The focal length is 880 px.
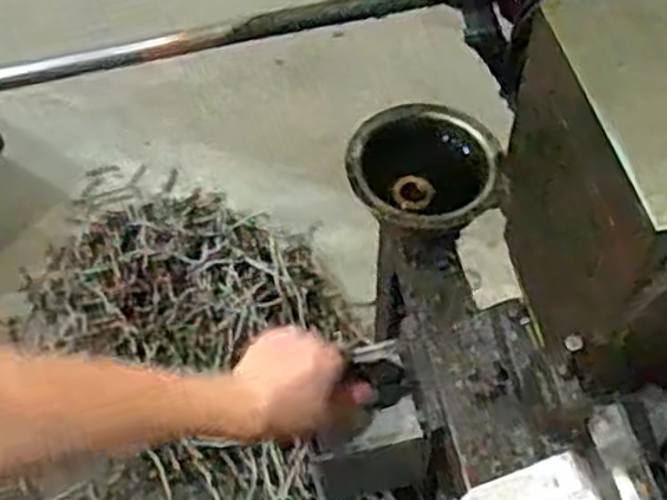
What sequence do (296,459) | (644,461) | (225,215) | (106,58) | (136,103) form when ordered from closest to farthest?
(644,461)
(106,58)
(296,459)
(225,215)
(136,103)

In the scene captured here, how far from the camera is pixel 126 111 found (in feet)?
6.38

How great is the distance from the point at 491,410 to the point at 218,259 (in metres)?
0.83

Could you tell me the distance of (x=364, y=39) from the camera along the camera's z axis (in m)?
1.80

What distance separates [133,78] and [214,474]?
0.91 metres

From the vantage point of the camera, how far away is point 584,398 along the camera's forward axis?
54.6 centimetres

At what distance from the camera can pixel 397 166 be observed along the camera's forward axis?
2.550 ft

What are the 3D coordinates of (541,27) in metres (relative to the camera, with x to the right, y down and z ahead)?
(0.127, -0.136, 0.514)

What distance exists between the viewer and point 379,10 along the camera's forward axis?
62.3 cm

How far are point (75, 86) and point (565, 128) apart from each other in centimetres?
158.9

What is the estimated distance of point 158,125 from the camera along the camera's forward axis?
1.93 meters

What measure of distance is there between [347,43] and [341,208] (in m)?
0.35

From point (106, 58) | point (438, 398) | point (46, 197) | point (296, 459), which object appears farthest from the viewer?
point (46, 197)

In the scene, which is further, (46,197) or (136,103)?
(136,103)

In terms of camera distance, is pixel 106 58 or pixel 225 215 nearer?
pixel 106 58

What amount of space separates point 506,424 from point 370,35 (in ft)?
4.10

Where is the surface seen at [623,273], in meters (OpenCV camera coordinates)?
(0.150, 0.012, 0.443)

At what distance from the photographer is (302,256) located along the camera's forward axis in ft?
5.04

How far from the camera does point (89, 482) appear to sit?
1391 mm

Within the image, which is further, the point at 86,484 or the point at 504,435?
the point at 86,484

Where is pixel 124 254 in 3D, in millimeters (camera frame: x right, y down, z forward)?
(-351, 3, 1544)

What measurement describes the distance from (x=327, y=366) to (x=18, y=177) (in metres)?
1.23

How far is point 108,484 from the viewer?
4.556ft
